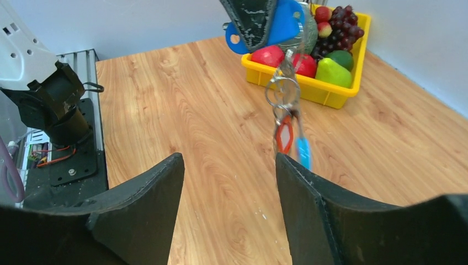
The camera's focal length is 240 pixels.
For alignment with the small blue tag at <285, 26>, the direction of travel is right.
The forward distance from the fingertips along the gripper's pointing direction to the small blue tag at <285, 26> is 5 cm.
